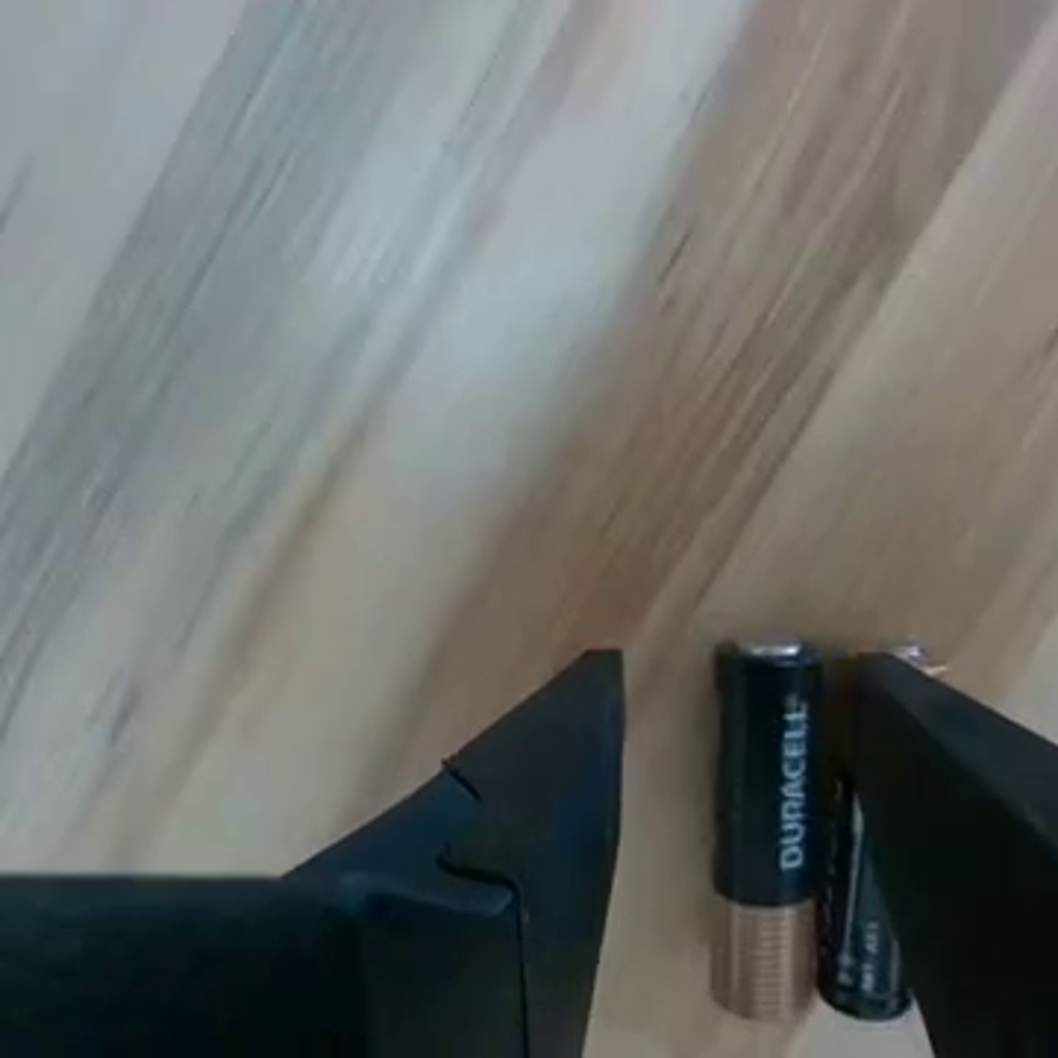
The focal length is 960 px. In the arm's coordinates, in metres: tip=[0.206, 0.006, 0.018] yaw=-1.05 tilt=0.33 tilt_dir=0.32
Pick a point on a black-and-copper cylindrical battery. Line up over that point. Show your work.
Black-and-copper cylindrical battery: pixel (768, 868)
Going straight down, the gripper lands at: (728, 684)
Gap right in the image ≈ 0.004 m
Gap up in the image ≈ -0.024 m
Image right, in the arm's axes = (cos(yaw), sin(yaw)) = (cos(-1.05), sin(-1.05)) = (0.498, -0.867)
Image up, in the arm's axes = (-sin(yaw), cos(yaw)) = (0.867, 0.498)
Move = gap right × image right + gap up × image up = 0.004 × (0.498, -0.867) + (-0.024) × (0.867, 0.498) = (-0.019, -0.015) m
Target = tip + move = (0.206, 0.006) + (-0.019, -0.015) = (0.187, -0.009) m
Distance to move = √((-0.019)² + (-0.015)²) = 0.024 m
Lined up to begin with (within 0.02 m)? 0.024 ≥ 0.02, so no
